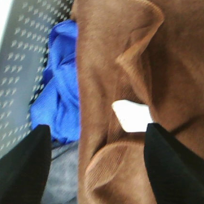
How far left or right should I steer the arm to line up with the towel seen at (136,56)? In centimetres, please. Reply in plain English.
Roughly 2.6 cm to the right for the towel seen at (136,56).

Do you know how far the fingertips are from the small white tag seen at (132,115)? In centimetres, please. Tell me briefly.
Roughly 7.2 cm.

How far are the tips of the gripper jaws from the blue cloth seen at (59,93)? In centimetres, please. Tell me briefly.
Close to 13.7 cm.

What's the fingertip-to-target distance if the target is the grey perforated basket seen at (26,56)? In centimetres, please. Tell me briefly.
Distance is 12.3 cm.

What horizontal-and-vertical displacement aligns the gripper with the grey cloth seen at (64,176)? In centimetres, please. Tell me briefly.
Shift it 3.1 cm to the left and 10.4 cm down.

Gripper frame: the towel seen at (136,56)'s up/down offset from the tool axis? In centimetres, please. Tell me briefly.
Move 3.3 cm up.

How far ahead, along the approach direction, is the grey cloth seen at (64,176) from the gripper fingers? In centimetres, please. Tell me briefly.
About 8.8 cm, forward only.

